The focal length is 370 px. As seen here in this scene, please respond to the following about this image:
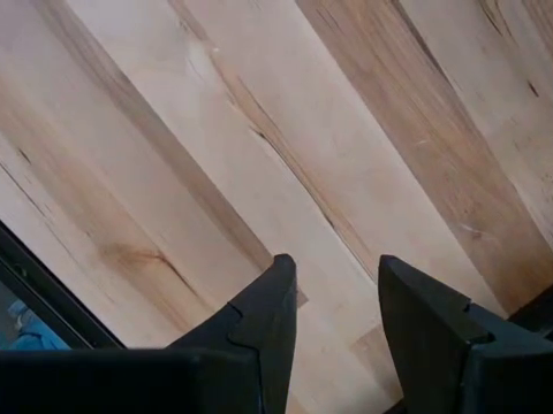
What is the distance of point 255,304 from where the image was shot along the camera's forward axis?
2.91 inches

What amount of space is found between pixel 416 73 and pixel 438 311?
158 millimetres

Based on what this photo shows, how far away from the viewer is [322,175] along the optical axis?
199 millimetres

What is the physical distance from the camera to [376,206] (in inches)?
7.97

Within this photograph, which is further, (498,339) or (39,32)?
(39,32)

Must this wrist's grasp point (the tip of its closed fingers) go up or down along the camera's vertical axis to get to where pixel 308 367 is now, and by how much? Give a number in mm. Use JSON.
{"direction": "down", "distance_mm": 76}

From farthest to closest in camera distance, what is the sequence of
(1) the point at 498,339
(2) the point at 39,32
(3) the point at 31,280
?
(3) the point at 31,280 > (2) the point at 39,32 > (1) the point at 498,339

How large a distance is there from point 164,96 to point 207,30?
0.127 feet

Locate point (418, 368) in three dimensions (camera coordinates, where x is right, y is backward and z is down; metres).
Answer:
(0.030, -0.075, 0.034)

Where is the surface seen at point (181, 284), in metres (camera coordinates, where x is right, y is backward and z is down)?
(-0.051, -0.207, 0.042)

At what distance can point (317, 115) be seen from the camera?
0.193 meters

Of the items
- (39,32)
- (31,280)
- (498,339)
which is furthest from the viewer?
(31,280)

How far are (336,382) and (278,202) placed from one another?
11.5cm

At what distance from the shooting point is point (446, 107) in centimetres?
19.4

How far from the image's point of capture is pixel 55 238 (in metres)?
0.201

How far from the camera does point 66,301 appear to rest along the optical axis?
20.6cm

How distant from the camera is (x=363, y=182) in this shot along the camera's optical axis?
20.0cm

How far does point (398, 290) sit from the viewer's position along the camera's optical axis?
0.085m

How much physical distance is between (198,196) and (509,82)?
179mm

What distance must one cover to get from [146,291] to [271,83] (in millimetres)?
129

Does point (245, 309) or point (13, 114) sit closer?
point (245, 309)

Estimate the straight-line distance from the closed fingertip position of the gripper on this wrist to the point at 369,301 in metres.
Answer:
0.115

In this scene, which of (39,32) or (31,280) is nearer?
(39,32)

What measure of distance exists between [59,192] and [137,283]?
0.198ft

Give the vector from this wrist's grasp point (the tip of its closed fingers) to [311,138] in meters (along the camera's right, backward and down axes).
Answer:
(-0.001, -0.087, -0.055)

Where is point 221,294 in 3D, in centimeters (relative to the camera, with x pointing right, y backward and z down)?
(-3.0, -20.9, 4.9)

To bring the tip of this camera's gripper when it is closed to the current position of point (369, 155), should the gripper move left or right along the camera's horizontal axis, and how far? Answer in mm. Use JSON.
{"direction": "right", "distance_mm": 30}
